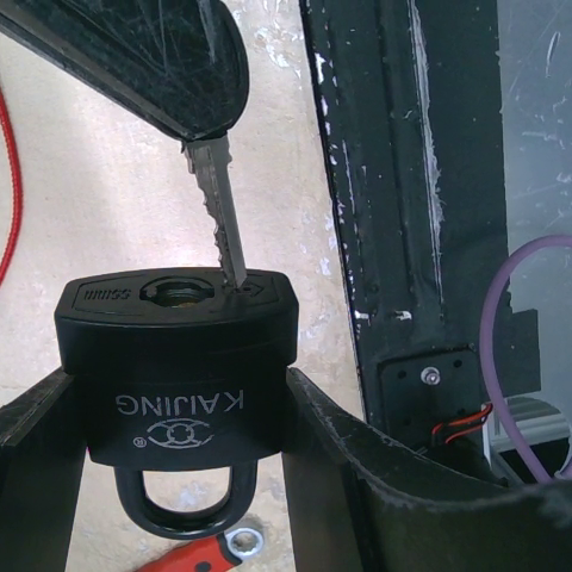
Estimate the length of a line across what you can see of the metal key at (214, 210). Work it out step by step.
Actual span ≈ 3.4 cm
Endpoints: (205, 141), (225, 281)
Apparent span = √((225 - 205)² + (281 - 141)²) = 141 px
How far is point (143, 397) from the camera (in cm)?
12.0
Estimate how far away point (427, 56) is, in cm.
31.2
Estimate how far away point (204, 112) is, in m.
0.103
